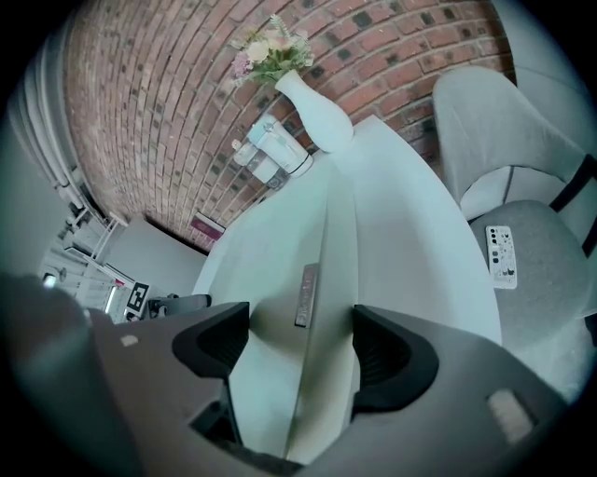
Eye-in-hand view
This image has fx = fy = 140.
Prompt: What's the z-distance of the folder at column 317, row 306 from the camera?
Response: 7.3 cm

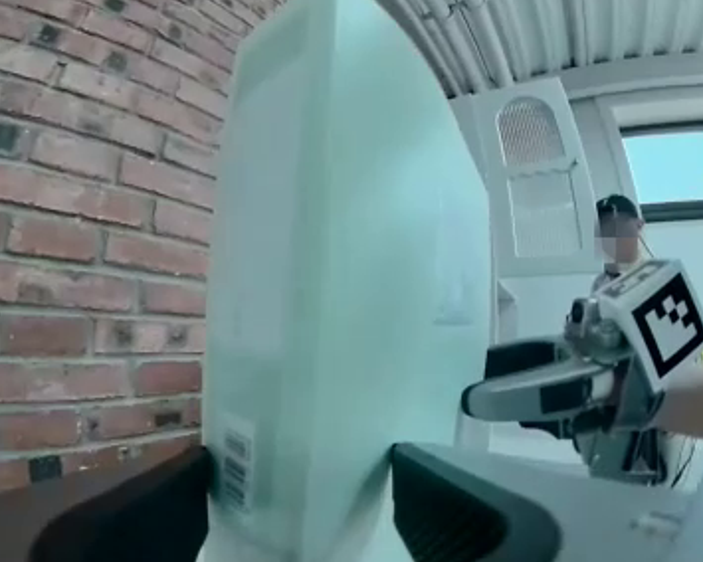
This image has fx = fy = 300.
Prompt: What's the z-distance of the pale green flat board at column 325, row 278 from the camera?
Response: 6.3 cm

